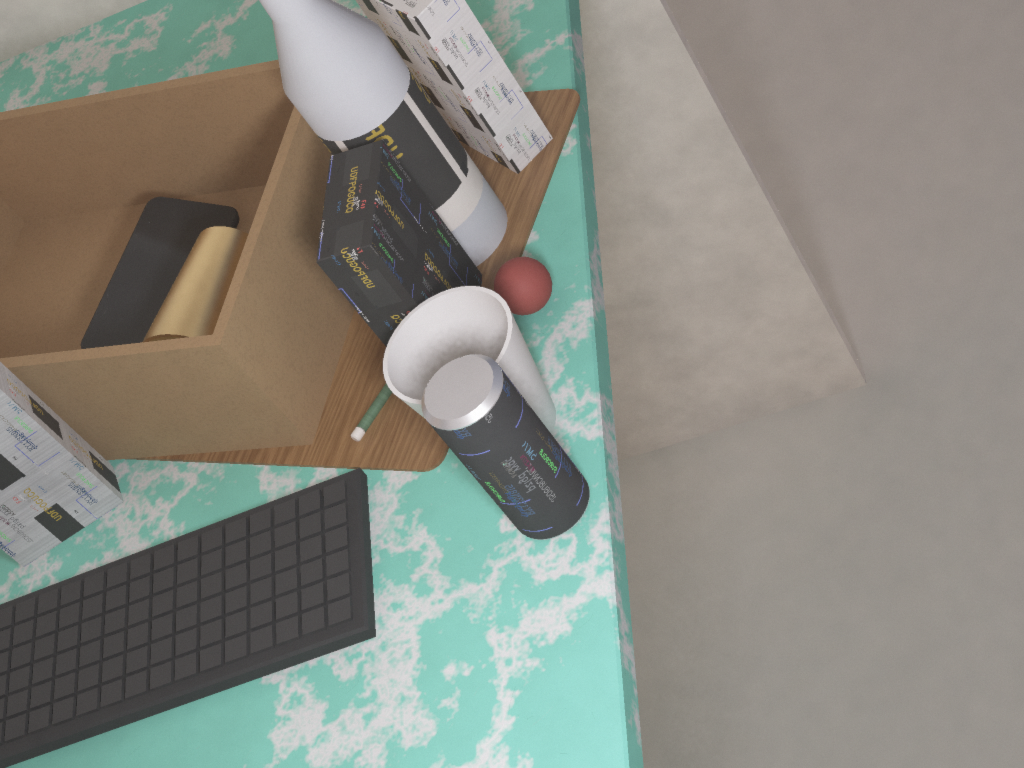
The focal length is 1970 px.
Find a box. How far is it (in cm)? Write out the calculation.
Location: (385, 239)
Opposite edges: (328, 171), (423, 301)
Size in pixels = sqrt((423 - 328)**2 + (301 - 171)**2) = 161 px
Physical size ~ 10.5 cm
Depth = focal length * physical size / size in pixels = 1970 * 10.5 / 161 = 128.5 cm
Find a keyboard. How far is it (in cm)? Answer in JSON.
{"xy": [187, 618], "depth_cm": 130.4}
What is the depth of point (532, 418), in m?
1.171
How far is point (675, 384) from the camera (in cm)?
225.6
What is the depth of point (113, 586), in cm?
135.4
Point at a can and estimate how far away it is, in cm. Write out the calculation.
Location: (505, 446)
Opposite edges: (472, 474), (541, 421)
Size in pixels = sqrt((541 - 472)**2 + (474 - 421)**2) = 87 px
Physical size ~ 5.2 cm
Depth = focal length * physical size / size in pixels = 1970 * 5.2 / 87 = 117.7 cm
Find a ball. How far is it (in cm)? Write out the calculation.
Location: (523, 285)
Opposite edges: (505, 262), (542, 307)
Size in pixels = sqrt((542 - 505)**2 + (307 - 262)**2) = 58 px
Physical size ~ 3.9 cm
Depth = focal length * physical size / size in pixels = 1970 * 3.9 / 58 = 132.5 cm
